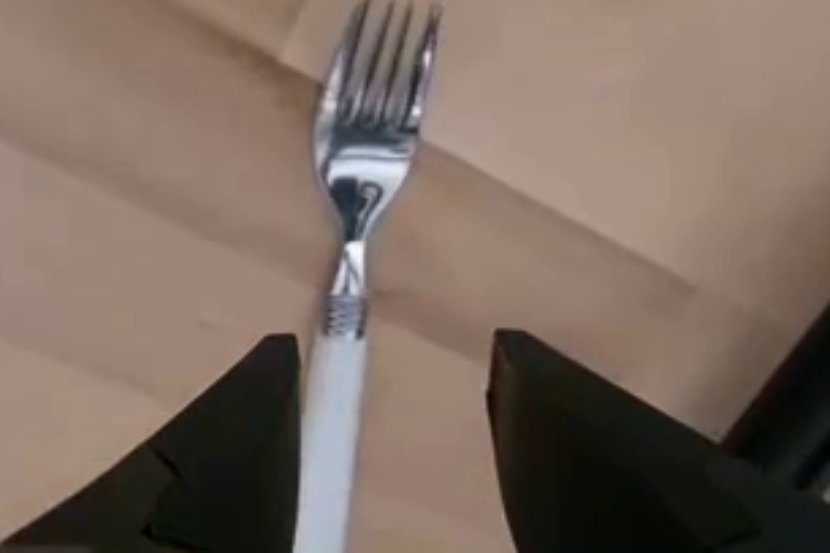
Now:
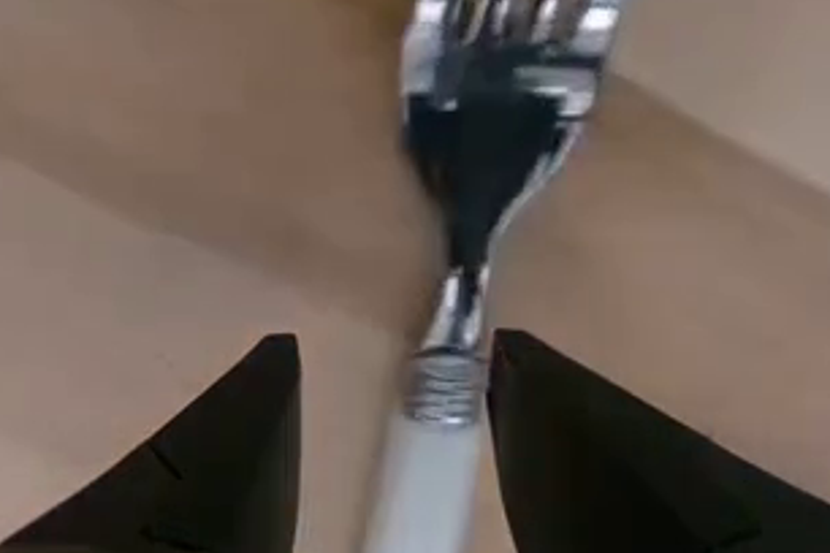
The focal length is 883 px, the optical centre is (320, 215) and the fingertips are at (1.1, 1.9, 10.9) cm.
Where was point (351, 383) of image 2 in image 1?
[289, 318]
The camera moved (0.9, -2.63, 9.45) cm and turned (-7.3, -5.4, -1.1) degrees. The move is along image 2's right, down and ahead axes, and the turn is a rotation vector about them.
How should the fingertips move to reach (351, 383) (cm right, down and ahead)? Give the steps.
Match in image 1: (289, 318)
Lens distortion: small
Without the rotation = (289, 318) rotated by (7.3, 5.4, 1.1) degrees = (371, 205)
Shift in y = 205 - 383 = -178 px
Pixels from centre = 205 - 215 = -10 px
Depth = (focal length * move down - pixels from centre * move ahead) / shift = (883 * (-2.63) - (-10) * 9.45) / (-178) = (-2322.29 - (-94.5)) / (-178) = -2227.79 / (-178) = 12.5 cm
Right of the camera = (x - centre x) * depth / focal length = (351 - 320) * 12.5 / 883 = 0.4 cm
Down from the camera = (y - centre y) * depth / focal length = (383 - 215) * 12.5 / 883 = 2.4 cm
Offset = (right, down, depth) - fingertips = (0.4, 2.4, 12.5) - (1.1, 1.9, 10.9) = (-0.7, 0.5, 1.6) cm
Is that point where the fingertips would close? maybe
